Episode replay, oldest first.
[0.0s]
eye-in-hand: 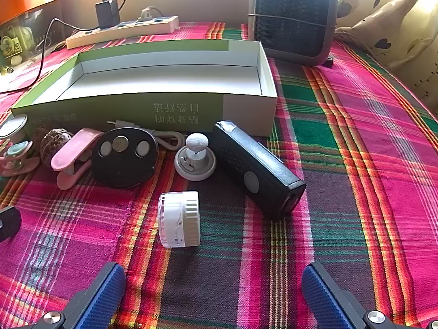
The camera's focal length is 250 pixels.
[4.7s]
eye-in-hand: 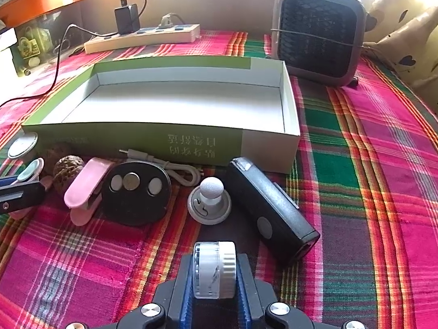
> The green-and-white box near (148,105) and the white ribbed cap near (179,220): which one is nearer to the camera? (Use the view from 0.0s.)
The white ribbed cap
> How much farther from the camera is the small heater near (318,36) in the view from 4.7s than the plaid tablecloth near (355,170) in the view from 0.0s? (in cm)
6.7 centimeters
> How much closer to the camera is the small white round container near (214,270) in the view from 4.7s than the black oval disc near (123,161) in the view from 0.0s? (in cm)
4.8 centimeters
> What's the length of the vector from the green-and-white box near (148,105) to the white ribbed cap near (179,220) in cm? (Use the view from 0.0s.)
Approximately 10.2 centimeters
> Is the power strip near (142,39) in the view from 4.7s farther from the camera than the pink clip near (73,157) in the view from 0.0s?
Yes
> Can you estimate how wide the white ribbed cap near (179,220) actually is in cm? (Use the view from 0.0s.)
Approximately 2.0 centimeters
